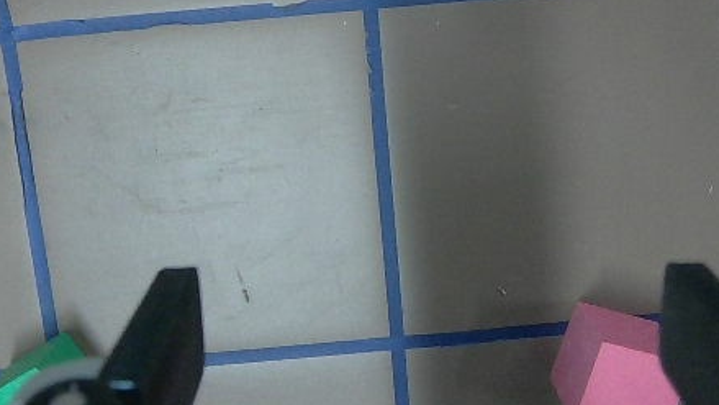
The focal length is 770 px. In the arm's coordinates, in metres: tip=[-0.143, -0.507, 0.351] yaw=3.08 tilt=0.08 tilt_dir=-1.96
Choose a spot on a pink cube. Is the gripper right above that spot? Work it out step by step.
Pink cube: at (614, 391)
Spot straight below the gripper: (391, 83)
Gap right in the image ≈ 0.139 m
Gap up in the image ≈ -0.192 m
Image right, in the arm's axes = (cos(yaw), sin(yaw)) = (cos(3.08), sin(3.08)) = (-0.998, 0.062)
Image up, in the arm's axes = (-sin(yaw), cos(yaw)) = (-0.062, -0.998)
Move = gap right × image right + gap up × image up = 0.139 × (-0.998, 0.062) + (-0.192) × (-0.062, -0.998) = (-0.127, 0.200) m
New position = tip + move = (-0.143, -0.507) + (-0.127, 0.200) = (-0.270, -0.307) m
Distance to move = √((-0.127)² + 0.200²) = 0.237 m
Lined up (within 0.02 m)? 0.237 ≥ 0.02, so no
